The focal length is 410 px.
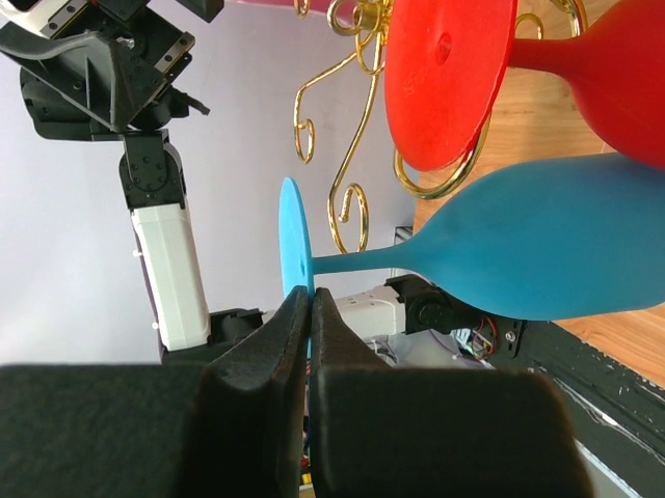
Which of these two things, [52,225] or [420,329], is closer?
[420,329]

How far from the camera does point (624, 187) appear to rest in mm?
167

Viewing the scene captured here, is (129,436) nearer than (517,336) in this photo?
Yes

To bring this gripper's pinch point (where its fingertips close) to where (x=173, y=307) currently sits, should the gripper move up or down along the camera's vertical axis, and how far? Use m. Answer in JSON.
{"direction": "down", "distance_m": 0.051}

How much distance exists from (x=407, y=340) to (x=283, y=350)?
834 mm

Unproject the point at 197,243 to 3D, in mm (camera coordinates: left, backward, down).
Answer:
(261, -800, -6)

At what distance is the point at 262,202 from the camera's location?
80.9 centimetres

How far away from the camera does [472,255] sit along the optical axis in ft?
0.550

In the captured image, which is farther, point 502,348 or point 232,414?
point 502,348

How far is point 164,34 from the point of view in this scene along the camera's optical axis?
0.338 metres

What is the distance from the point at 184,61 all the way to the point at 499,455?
38.1cm

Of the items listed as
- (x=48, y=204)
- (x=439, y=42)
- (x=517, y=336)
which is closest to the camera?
(x=439, y=42)

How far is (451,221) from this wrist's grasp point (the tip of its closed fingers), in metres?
0.071

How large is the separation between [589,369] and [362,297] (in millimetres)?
287

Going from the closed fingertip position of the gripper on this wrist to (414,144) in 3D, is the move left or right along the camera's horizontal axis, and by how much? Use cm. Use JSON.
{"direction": "right", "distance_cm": 3.6}

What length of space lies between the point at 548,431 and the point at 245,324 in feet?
1.724

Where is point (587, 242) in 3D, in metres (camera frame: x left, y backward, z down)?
(-0.102, -0.159, -0.002)

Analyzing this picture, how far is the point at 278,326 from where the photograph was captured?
0.106 meters

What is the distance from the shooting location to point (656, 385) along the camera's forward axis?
0.389 meters

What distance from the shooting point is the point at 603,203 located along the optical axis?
0.162 meters

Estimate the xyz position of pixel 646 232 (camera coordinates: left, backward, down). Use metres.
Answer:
(-0.128, -0.161, -0.005)

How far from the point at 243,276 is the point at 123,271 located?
0.231 m

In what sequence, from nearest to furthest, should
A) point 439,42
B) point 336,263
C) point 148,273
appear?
point 439,42, point 336,263, point 148,273

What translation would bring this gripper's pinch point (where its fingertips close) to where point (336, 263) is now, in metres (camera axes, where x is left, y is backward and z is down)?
(-0.009, -0.012, -0.013)

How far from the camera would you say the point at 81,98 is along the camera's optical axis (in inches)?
11.63

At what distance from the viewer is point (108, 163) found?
70.6cm

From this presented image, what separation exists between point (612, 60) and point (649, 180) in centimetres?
6.3
